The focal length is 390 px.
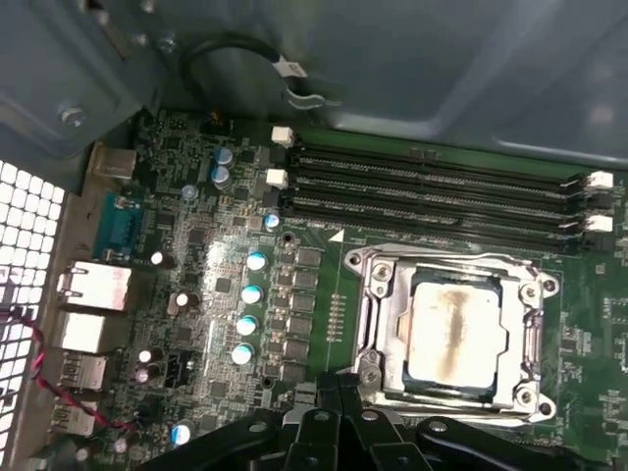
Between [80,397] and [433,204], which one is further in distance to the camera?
[433,204]

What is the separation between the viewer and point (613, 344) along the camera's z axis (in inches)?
7.14

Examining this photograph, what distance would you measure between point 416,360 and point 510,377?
4.3 cm

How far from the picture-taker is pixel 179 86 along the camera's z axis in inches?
6.61

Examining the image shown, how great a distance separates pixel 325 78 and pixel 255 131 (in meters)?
0.048

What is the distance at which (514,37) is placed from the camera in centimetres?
12.0

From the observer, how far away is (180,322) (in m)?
0.177

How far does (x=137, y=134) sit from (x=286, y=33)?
9.4cm

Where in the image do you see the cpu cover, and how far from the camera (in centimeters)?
(392, 295), 17.6 centimeters

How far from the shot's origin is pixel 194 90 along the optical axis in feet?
0.522

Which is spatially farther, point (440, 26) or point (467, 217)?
point (467, 217)

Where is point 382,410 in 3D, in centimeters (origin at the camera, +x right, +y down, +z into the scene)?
(2.2, 5.3, 12.0)

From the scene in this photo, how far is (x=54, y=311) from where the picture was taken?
0.482 feet

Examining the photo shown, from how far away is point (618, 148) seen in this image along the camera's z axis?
0.585 feet

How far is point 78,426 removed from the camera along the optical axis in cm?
15.5

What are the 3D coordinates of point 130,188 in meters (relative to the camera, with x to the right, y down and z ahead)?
(-0.086, -0.024, 0.184)

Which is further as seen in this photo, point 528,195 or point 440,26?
point 528,195

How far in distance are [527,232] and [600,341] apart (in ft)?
0.201
